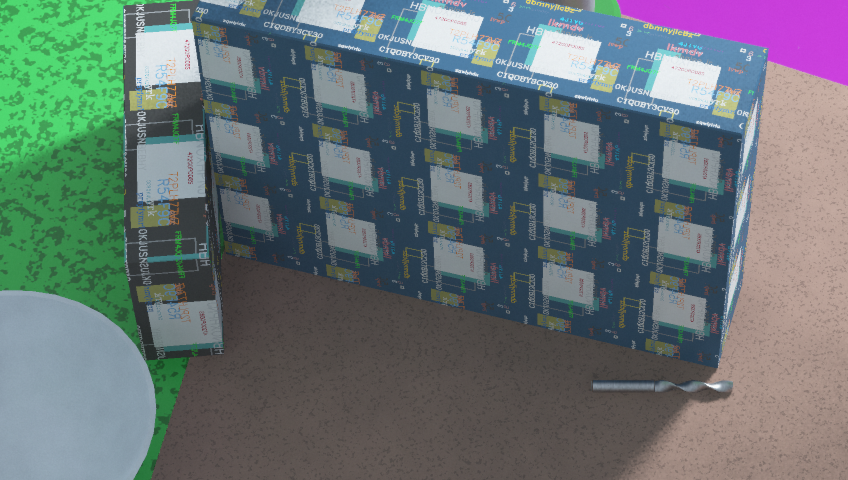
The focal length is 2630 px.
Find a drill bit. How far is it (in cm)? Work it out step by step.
Position in the image: (657, 386)
Opposite edges: (592, 386), (732, 386)
Apparent size = 732 - 592 = 140 px
True size ≈ 7.2 cm
Distance from the camera = focal length × true size / apparent size = 2630 × 7.2 / 140 = 135.3 cm
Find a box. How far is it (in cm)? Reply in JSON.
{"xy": [169, 187], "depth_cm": 133.1}
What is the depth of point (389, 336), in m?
1.377
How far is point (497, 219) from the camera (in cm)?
131.4
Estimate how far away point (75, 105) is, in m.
1.479
